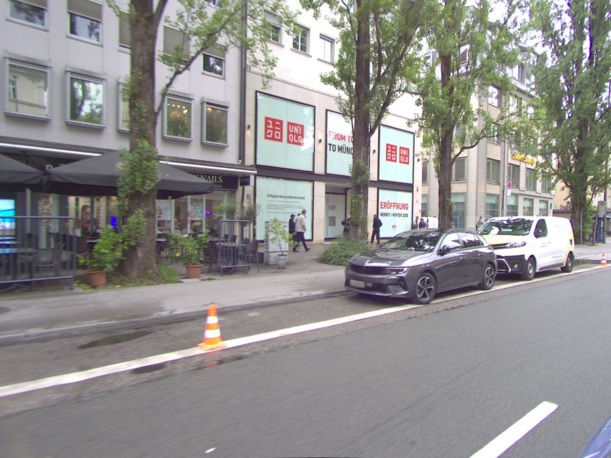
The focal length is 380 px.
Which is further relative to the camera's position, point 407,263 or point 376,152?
point 376,152

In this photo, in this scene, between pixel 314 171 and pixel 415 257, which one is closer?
pixel 415 257

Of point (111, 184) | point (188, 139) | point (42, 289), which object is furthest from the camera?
point (188, 139)

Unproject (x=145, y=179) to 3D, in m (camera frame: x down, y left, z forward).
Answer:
(-1.10, 3.72, 8.98)

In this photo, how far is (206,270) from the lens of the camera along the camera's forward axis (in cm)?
1067

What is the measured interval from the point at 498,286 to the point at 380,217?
15785 millimetres

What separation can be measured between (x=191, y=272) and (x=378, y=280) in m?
4.84

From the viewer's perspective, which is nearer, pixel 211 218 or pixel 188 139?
pixel 188 139

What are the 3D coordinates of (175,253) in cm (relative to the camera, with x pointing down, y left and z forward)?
(58, 325, 962)

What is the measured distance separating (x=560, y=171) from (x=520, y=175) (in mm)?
11110

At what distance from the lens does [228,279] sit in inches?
363

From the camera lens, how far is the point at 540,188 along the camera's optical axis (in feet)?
133

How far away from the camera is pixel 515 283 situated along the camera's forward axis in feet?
32.1

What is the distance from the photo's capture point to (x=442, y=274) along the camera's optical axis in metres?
7.53

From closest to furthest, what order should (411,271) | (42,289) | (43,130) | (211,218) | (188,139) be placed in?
(411,271)
(42,289)
(43,130)
(188,139)
(211,218)

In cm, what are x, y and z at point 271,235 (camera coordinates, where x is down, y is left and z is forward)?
(19, 108, 1236)

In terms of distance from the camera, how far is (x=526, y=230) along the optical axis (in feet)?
35.8

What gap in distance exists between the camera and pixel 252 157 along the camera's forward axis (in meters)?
19.0

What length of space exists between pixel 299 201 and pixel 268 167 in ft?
8.32

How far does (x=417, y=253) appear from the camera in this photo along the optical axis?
7247 mm

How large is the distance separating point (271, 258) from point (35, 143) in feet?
27.6

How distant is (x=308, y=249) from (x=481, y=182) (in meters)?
22.2

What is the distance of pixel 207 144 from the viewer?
57.7ft
